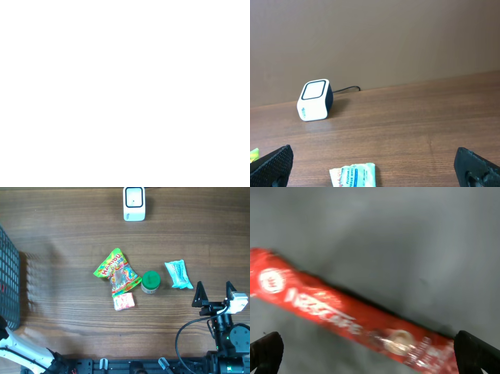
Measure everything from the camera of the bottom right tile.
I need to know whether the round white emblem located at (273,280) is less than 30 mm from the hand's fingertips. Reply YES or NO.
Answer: NO.
